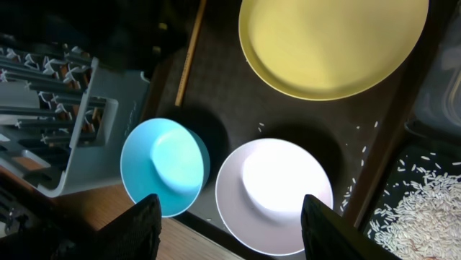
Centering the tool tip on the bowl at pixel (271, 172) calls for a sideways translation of 0.049 m right.
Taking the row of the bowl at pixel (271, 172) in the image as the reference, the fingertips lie below it.
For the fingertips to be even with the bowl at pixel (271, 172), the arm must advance 0.156 m.
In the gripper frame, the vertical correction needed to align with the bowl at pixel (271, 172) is 0.089 m down.
